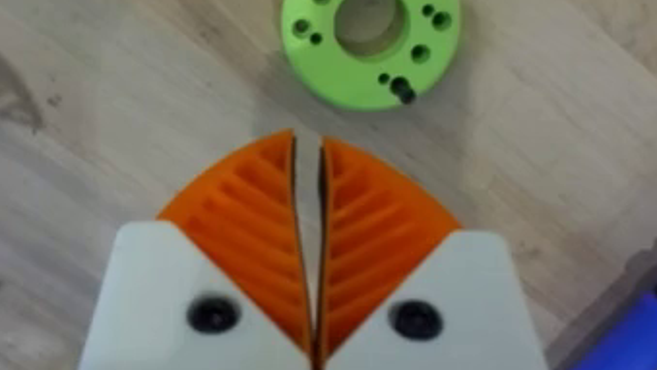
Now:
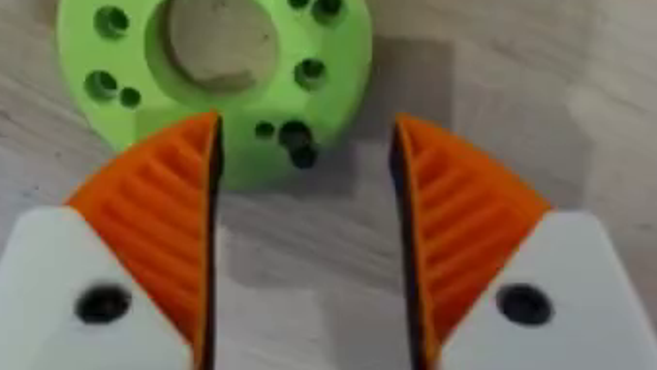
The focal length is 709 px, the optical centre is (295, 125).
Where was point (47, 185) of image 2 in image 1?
[223, 84]
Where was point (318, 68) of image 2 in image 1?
[424, 51]
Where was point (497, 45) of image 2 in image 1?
[512, 68]
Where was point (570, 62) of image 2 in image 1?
[548, 89]
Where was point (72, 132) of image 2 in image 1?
[254, 53]
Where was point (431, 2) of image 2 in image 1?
[485, 35]
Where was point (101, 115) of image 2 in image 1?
[294, 44]
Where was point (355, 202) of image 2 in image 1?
[407, 141]
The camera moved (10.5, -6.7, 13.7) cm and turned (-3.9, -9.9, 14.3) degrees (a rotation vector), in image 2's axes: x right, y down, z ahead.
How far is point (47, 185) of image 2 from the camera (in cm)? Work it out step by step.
Same point in image 1: (223, 84)
Lens distortion: small
Corrected for the turn = (223, 84) rotated by (3.9, 9.9, -14.3) degrees = (331, 40)
Parallax in x = 331 − 47 = 284 px
Pixels from centre = 331 − 295 = 36 px
Depth = (focal length × move right − pixels from centre × move ahead) ÷ parallax = (709 × 10.5 − 36 × 13.7) ÷ 284 = (7444.5 − 493.2) ÷ 284 = 6951.3 ÷ 284 = 24.5 cm
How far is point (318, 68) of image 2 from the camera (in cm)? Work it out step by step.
Same point in image 1: (424, 51)
Lens distortion: small
Corrected for the turn = (424, 51) rotated by (3.9, 9.9, -14.3) degrees = (527, -50)
Parallax in x = 527 − 318 = 209 px
Pixels from centre = 527 − 295 = 232 px
Depth = (focal length × move right − pixels from centre × move ahead) ÷ parallax = (709 × 10.5 − 232 × 13.7) ÷ 209 = (7444.5 − 3178.4) ÷ 209 = 4266.1 ÷ 209 = 20.4 cm
